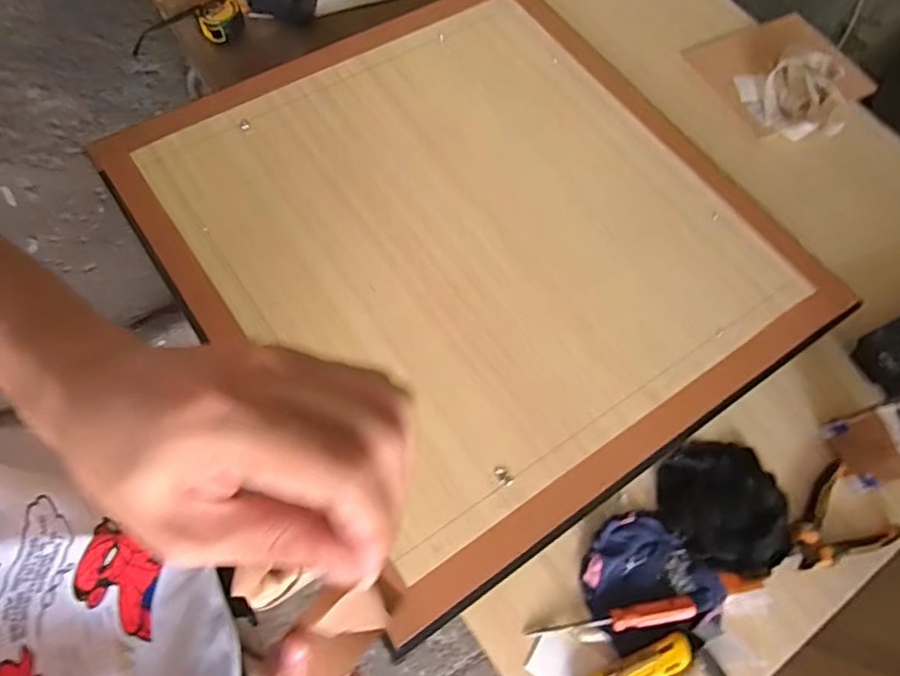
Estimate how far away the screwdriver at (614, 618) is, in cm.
62.7
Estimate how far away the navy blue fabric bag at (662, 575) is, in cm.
64.8
